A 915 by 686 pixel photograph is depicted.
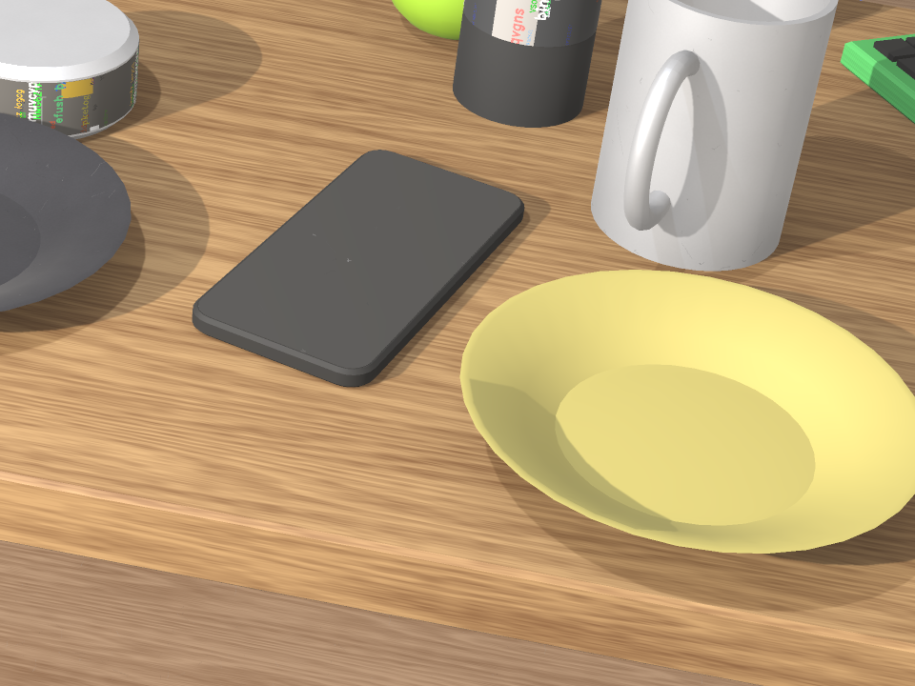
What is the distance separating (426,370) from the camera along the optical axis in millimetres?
785

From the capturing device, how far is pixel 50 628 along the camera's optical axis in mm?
2017

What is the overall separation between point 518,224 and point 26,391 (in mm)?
227

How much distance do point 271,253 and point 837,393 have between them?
0.22m

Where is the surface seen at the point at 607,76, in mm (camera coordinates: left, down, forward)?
(-70, -124, 999)

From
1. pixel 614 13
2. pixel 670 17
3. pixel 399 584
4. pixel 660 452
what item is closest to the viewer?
pixel 399 584

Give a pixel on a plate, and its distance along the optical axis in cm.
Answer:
(692, 411), 77.8 cm

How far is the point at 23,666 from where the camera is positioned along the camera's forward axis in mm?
1972

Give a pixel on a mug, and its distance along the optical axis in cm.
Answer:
[708,127], 83.0 cm

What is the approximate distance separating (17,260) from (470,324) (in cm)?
17.2

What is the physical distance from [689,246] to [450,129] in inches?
5.35

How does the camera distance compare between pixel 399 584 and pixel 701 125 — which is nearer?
pixel 399 584

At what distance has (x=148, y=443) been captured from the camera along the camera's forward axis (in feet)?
2.39

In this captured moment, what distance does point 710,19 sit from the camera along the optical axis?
2.645 ft

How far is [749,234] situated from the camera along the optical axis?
2.832ft

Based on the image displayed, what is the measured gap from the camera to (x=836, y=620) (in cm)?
69.7

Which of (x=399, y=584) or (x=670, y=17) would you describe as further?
(x=670, y=17)

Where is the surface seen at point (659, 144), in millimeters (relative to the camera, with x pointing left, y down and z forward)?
(-79, -78, 842)

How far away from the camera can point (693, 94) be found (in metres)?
0.82
